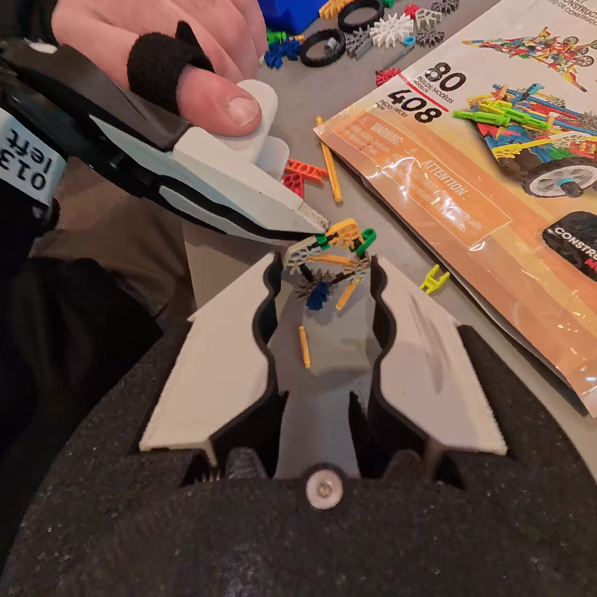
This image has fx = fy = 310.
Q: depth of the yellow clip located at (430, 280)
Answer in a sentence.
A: Looking through the camera, the yellow clip located at (430, 280) is about 0.173 metres away.
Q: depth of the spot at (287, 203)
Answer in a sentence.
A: Looking through the camera, the spot at (287, 203) is about 0.125 metres away.
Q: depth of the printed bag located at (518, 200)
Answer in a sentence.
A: Looking through the camera, the printed bag located at (518, 200) is about 0.168 metres away.
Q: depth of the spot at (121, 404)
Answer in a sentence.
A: Looking through the camera, the spot at (121, 404) is about 0.074 metres away.
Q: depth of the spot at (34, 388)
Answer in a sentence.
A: Looking through the camera, the spot at (34, 388) is about 0.228 metres away.
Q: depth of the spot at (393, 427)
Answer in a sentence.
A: Looking through the camera, the spot at (393, 427) is about 0.069 metres away.
